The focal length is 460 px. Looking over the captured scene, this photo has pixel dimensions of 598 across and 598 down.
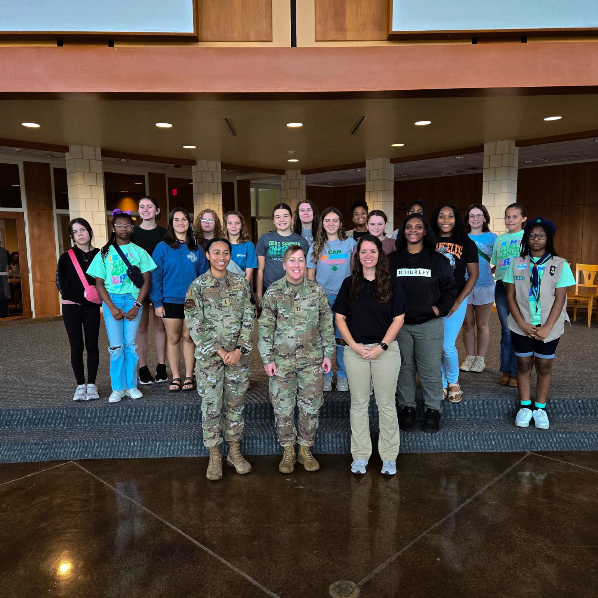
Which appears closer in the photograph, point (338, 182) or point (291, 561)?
point (291, 561)

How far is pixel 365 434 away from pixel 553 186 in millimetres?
10964

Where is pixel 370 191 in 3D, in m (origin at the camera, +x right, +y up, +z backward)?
(1.59, 2.40, -10.18)

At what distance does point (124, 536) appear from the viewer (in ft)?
8.24

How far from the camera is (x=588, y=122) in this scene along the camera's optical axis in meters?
6.96

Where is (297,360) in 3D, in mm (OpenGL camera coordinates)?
(-11, -406, -2992)

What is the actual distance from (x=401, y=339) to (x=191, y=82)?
335cm

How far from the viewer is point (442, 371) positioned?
394cm

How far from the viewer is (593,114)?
6.47 m

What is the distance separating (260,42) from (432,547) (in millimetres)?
4651

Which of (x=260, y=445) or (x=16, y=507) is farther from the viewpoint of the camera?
(x=260, y=445)

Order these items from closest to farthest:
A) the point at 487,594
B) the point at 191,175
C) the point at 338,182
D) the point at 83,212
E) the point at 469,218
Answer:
the point at 487,594
the point at 469,218
the point at 83,212
the point at 191,175
the point at 338,182

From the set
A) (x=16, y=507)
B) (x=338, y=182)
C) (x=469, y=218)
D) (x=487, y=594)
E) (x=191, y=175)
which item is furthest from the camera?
(x=338, y=182)

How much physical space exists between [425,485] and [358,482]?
0.44 metres

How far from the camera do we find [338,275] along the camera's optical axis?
3666mm

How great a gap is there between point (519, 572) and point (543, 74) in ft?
15.0

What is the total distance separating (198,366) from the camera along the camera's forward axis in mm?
2973

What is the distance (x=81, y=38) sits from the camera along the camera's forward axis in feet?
15.0

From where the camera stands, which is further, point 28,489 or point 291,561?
point 28,489

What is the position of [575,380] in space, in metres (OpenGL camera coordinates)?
(2.62, -0.77, -4.32)

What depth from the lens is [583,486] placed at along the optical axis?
3.00 meters

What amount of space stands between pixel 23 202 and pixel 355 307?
9.01 metres

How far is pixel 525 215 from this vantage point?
169 inches
